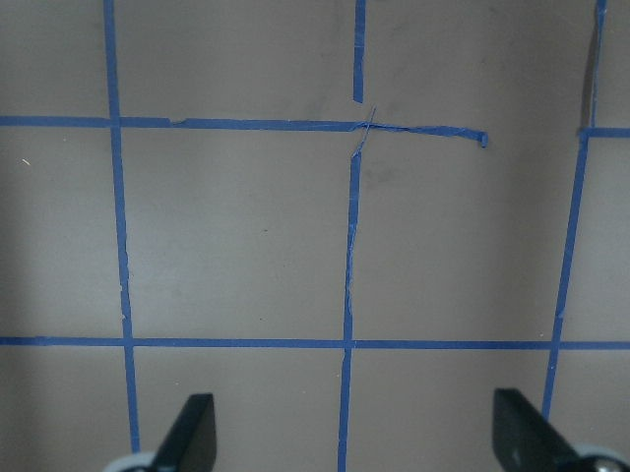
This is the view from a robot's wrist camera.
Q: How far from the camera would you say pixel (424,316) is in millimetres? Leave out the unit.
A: 508
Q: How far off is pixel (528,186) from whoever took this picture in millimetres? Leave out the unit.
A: 481
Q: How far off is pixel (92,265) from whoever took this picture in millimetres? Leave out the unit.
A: 485
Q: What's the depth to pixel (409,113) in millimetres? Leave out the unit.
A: 461
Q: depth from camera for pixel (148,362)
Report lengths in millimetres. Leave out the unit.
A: 511
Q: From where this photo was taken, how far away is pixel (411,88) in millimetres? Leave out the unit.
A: 456
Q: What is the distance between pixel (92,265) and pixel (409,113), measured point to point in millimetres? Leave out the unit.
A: 368
